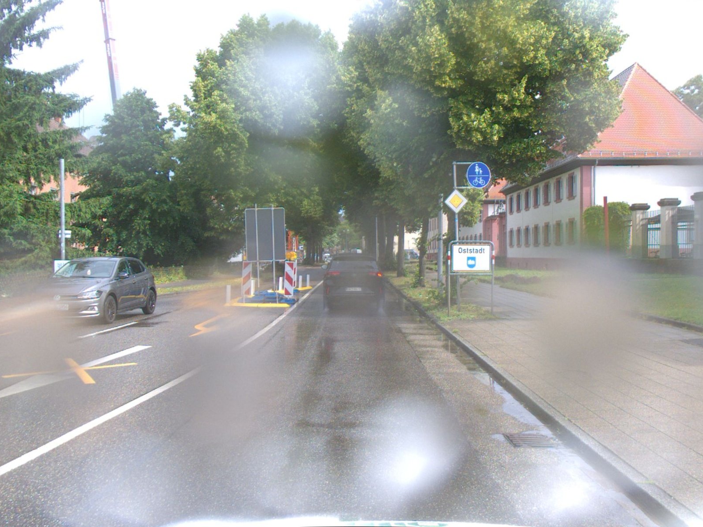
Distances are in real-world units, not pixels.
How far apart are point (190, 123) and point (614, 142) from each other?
27.6 metres

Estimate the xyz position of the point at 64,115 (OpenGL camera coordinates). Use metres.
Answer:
(-11.65, 5.73, -28.83)

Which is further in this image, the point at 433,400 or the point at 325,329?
the point at 325,329

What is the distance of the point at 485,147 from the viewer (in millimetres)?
17167

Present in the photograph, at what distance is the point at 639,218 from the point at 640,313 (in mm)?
24472

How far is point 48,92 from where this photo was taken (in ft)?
102

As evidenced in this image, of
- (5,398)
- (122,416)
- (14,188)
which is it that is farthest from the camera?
(14,188)

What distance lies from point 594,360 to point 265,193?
31315mm

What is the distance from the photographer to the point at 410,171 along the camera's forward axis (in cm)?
1919

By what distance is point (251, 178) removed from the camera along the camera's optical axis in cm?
3957

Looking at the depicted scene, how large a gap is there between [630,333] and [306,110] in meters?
29.4

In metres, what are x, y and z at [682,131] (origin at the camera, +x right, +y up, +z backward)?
(22.18, 8.43, -47.40)

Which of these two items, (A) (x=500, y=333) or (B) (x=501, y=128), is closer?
(A) (x=500, y=333)

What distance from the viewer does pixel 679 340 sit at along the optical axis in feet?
37.6

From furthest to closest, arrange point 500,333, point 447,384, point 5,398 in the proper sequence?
1. point 500,333
2. point 447,384
3. point 5,398

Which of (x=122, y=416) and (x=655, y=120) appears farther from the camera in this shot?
(x=655, y=120)

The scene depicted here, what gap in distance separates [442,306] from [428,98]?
5.19 meters

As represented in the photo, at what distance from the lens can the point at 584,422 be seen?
21.0ft

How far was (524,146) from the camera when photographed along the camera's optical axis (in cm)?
1699

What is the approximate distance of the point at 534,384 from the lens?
27.1 feet

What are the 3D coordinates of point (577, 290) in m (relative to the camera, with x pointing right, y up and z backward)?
(7.36, -0.84, -23.05)

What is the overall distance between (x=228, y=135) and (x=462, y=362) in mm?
28472

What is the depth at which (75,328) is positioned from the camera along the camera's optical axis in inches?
594
